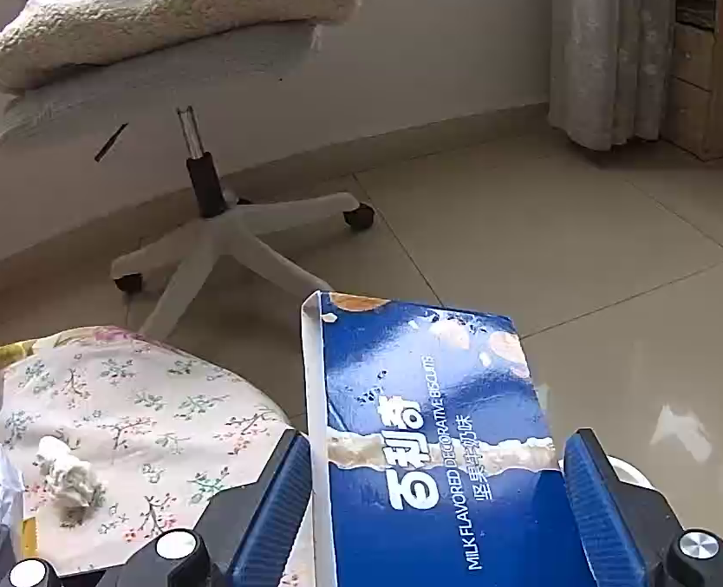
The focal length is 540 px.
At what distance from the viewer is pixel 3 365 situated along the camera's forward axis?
1.745ft

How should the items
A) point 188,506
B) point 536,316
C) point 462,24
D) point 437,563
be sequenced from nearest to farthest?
point 437,563 < point 188,506 < point 536,316 < point 462,24

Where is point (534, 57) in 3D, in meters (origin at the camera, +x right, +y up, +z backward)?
(0.466, 0.671, -1.347)

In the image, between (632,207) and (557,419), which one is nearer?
(557,419)

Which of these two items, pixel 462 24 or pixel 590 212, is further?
pixel 462 24

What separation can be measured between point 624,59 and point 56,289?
1522mm

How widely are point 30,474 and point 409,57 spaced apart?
1239 mm

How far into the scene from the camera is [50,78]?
23.73 inches

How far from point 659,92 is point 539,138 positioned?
0.371 m

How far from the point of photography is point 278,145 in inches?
52.58

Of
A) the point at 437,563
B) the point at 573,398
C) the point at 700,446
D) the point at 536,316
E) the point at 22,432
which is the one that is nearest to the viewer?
the point at 437,563

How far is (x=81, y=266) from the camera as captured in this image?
127.9 cm

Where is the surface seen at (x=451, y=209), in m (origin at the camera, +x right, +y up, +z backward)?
(0.196, 0.187, -1.165)

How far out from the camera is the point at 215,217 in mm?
956

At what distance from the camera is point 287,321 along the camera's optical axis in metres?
0.942

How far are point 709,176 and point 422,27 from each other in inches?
32.85

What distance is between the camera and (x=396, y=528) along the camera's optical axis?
0.343ft

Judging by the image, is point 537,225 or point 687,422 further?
point 537,225

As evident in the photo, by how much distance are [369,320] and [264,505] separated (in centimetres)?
6.2

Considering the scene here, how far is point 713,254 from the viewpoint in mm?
891

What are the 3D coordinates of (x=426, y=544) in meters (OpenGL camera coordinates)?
(0.012, -0.052, -0.103)

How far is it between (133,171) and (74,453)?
101.2cm

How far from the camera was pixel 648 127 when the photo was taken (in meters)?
1.222
